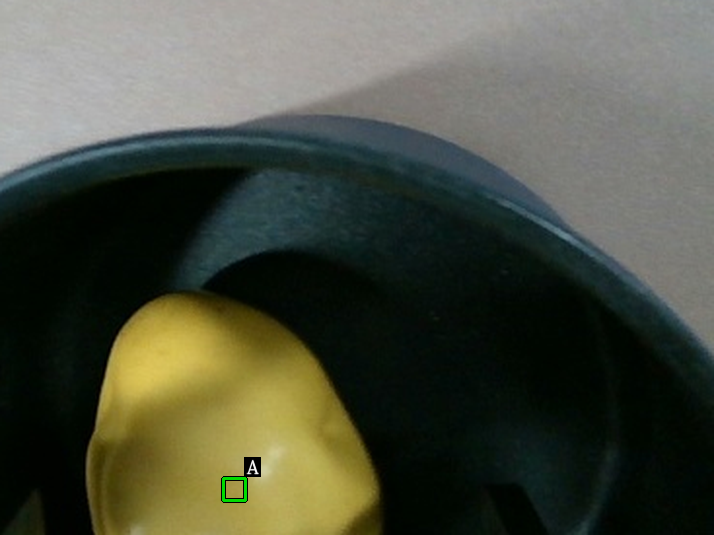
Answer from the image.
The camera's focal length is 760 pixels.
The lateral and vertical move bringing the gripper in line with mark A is 0.2 in left and 0.4 in up.
